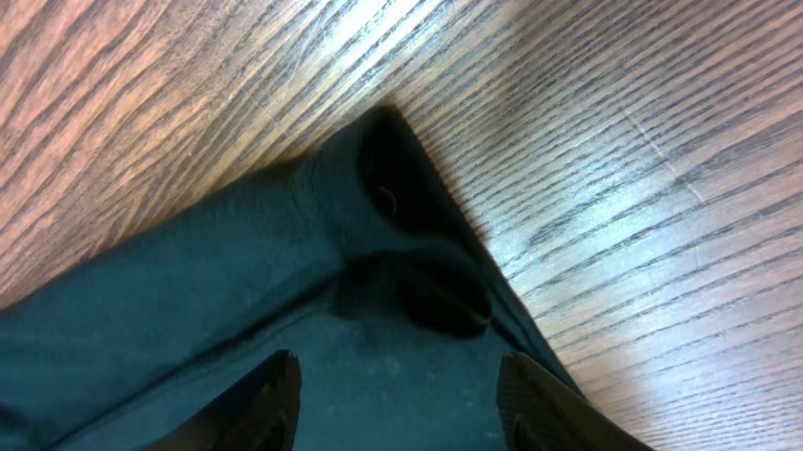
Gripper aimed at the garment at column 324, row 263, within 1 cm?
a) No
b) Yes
a)
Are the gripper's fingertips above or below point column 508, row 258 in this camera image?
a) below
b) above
a)
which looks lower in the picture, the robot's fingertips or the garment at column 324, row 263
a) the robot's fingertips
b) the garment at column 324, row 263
a)
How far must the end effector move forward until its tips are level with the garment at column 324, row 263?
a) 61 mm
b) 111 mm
a)
